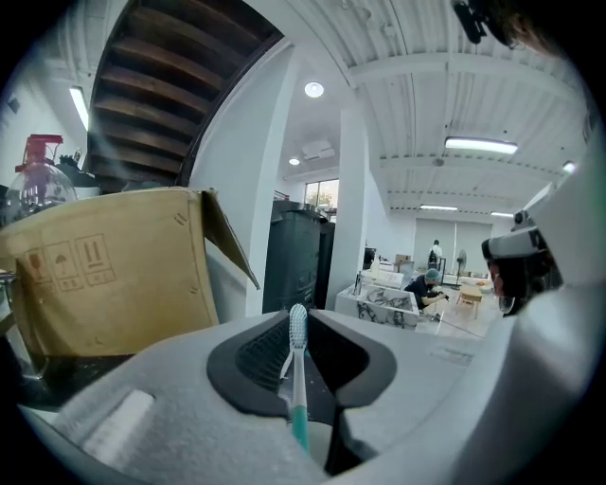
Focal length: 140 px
Looking at pixel column 223, row 311 and pixel column 355, row 246, what sits nearer the lens is pixel column 223, row 311.
The photo places pixel column 362, row 136 at a depth of 1.143 m.
Weighing pixel column 359, row 204 against pixel column 190, row 239 for camera distance, the nearer is pixel column 190, row 239.
The distance between the lens and pixel column 191, row 242 is 0.192 m.
Measured point to point, pixel column 355, row 246 and pixel column 265, row 298 are 0.805 m apart.
Pixel column 265, row 298 is at a depth of 0.810 m.
